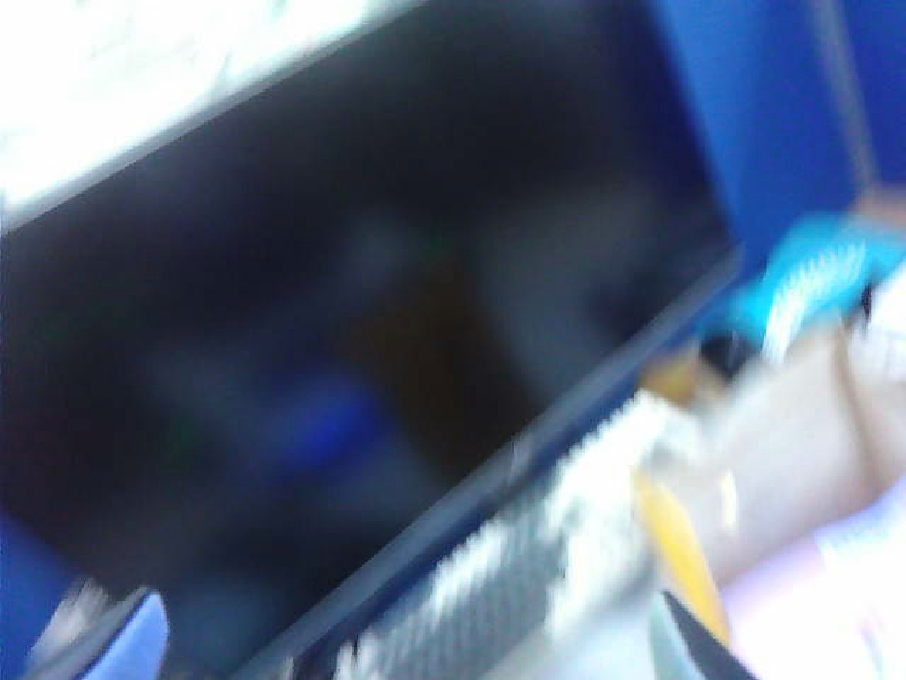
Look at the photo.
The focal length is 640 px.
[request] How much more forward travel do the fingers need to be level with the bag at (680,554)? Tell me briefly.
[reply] Roughly 0.160 m.
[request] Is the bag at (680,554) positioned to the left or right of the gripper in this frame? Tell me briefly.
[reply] Looks like right.
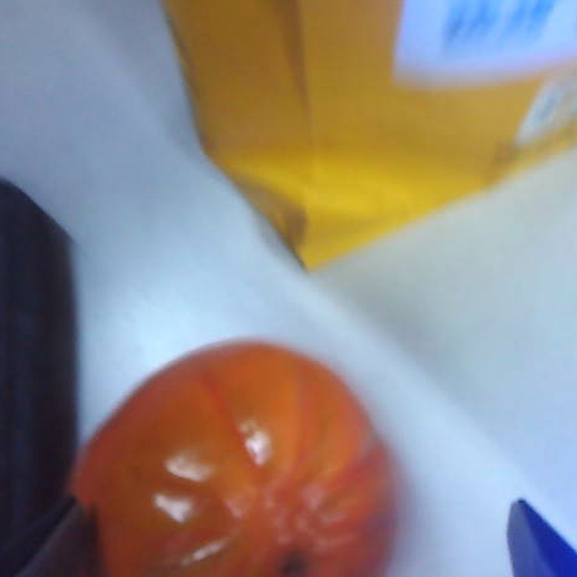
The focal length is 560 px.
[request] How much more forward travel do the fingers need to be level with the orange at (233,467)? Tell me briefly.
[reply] Roughly 0.014 m.
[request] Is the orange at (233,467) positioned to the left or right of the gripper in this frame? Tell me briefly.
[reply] Looks like left.
